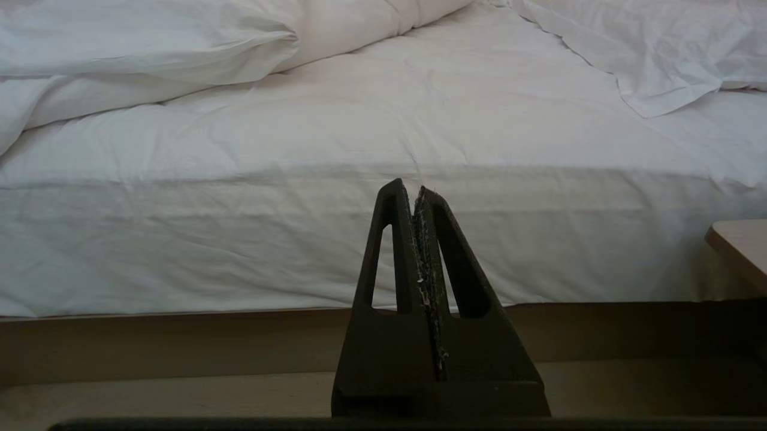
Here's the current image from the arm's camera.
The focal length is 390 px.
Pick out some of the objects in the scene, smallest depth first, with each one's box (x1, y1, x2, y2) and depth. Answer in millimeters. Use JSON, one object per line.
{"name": "white bed", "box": [0, 4, 767, 317], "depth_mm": 472}
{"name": "white blanket", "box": [0, 0, 470, 154], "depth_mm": 478}
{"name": "white pillow", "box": [0, 0, 303, 84], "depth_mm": 516}
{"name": "white pillow", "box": [512, 0, 767, 117], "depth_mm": 519}

